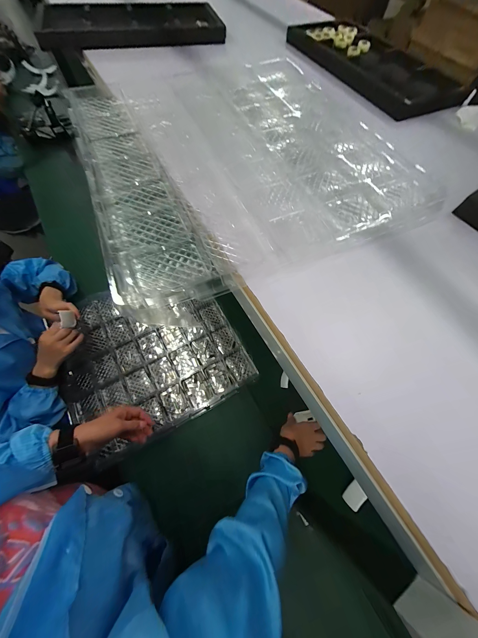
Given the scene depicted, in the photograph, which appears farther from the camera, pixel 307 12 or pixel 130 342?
pixel 307 12

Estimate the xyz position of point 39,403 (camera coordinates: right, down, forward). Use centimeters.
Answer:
(-47.8, 20.3, 54.5)

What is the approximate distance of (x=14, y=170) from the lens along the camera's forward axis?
1.476 metres

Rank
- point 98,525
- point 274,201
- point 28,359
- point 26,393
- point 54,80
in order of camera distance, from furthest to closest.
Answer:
point 54,80 → point 28,359 → point 26,393 → point 274,201 → point 98,525

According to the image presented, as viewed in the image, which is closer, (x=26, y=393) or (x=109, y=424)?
(x=109, y=424)

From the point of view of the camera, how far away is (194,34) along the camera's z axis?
60.9cm

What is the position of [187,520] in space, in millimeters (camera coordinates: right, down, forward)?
(-133, 523, 590)

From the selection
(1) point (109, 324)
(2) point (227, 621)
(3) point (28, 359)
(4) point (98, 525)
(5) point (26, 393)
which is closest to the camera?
(2) point (227, 621)

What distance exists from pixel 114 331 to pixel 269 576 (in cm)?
68.1

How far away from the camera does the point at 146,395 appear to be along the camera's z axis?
0.649m

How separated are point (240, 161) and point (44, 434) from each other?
1.862 ft

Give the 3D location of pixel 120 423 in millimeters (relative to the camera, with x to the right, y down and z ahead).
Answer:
(-231, 202, 443)

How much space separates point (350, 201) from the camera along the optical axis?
362 millimetres

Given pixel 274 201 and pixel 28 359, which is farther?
pixel 28 359

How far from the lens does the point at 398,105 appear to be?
19.87 inches

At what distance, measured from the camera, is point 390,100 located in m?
0.516

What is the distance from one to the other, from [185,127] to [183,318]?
0.499 m

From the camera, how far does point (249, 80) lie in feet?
1.714

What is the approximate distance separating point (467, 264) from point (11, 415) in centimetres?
101.9

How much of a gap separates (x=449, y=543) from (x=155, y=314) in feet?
2.609

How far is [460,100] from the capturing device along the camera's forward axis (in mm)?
543

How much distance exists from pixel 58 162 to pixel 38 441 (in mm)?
1356

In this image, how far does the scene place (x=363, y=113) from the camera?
49.0cm
